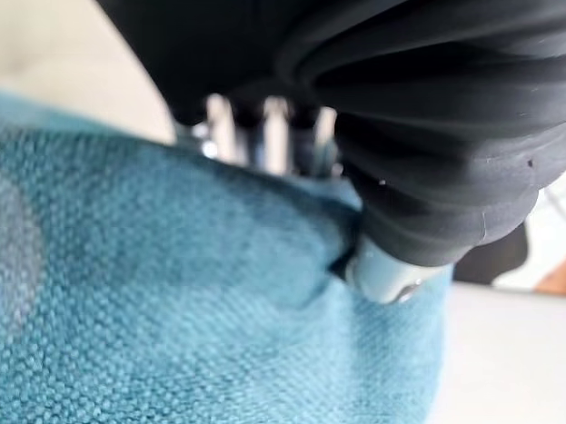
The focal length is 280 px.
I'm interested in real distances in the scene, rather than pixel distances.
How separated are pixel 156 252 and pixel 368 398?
0.090 m

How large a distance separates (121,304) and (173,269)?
0.054 ft

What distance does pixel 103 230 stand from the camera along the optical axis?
0.079 m

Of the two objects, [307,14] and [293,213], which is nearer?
[307,14]

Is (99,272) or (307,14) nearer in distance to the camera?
(307,14)

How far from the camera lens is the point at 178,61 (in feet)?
0.267

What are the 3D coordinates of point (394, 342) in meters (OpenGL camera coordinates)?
(0.042, -0.050, -0.104)

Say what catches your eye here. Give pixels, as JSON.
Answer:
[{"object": "cloth", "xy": [263, 295]}]

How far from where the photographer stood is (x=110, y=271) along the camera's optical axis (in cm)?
7.9

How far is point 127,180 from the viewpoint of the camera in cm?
7.9

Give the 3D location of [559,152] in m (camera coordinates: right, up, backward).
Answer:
(0.055, 0.012, -0.056)

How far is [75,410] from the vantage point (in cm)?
7.3

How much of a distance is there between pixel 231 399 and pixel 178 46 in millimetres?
101

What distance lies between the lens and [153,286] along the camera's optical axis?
0.081 metres

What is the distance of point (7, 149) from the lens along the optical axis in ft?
0.238

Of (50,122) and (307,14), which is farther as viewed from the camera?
(50,122)

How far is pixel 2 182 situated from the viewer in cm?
7.2
